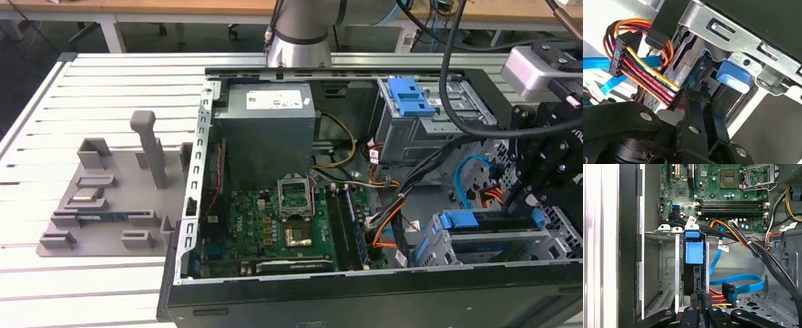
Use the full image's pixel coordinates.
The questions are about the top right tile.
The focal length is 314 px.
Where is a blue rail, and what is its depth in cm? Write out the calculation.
Position in the image: (733, 75)
Edges: (719, 68), (750, 85)
Size in the image = √((750 − 719)² + (85 − 68)²) = 35 px
Actual size ≈ 1.7 cm
Distance from the camera = focal length × actual size ÷ size in the image = 314 × 1.7 ÷ 35 = 15.3 cm
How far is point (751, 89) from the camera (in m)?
0.163
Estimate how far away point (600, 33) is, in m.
0.296
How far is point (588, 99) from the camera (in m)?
0.273
